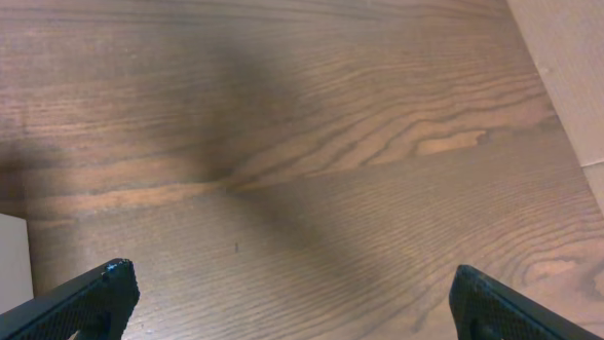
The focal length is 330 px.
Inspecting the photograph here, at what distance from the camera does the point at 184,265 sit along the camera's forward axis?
0.953ft

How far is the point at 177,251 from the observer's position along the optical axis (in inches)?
11.48

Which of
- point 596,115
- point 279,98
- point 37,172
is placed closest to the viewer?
point 37,172

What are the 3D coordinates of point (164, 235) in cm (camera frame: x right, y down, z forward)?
(-12.2, 5.8, 29.2)

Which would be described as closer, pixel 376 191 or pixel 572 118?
pixel 376 191

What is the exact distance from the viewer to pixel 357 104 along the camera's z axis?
1.315 feet

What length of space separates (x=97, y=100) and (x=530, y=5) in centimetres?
62.5

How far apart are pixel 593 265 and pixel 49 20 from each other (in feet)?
2.29

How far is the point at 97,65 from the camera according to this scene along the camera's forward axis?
12.27 inches

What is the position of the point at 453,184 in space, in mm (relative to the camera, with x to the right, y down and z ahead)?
(185, 18, 415)

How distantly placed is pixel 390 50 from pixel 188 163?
30.0 centimetres

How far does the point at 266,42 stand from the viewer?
0.38m

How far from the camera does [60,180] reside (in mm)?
275

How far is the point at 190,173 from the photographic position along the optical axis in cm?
31.4

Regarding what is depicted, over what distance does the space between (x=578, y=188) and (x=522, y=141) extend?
0.11m

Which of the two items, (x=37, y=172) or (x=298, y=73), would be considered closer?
(x=37, y=172)

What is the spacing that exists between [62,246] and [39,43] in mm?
191

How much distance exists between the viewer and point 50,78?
294 mm

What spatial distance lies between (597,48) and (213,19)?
512 mm

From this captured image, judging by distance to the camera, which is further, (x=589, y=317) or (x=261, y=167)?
(x=589, y=317)

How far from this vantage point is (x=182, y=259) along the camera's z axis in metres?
0.29

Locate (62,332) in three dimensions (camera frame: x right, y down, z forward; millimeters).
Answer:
(-49, 33, 65)

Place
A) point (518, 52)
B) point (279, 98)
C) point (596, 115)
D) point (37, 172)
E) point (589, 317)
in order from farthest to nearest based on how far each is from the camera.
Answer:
point (518, 52) > point (596, 115) > point (589, 317) > point (279, 98) > point (37, 172)
